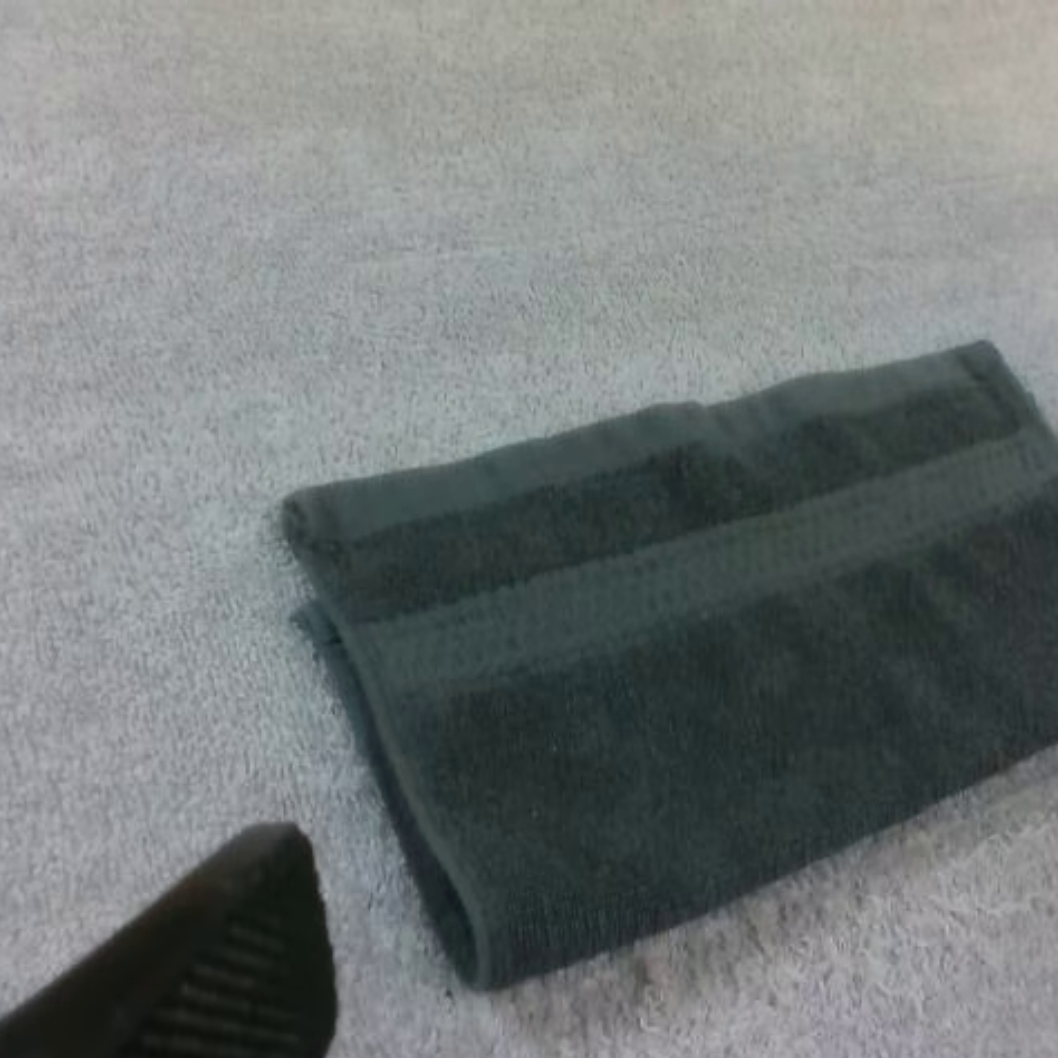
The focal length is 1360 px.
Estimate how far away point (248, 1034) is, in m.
0.086
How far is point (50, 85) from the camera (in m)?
0.434
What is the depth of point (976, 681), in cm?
43.7
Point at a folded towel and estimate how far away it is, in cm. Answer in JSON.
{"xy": [742, 648], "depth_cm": 40.9}
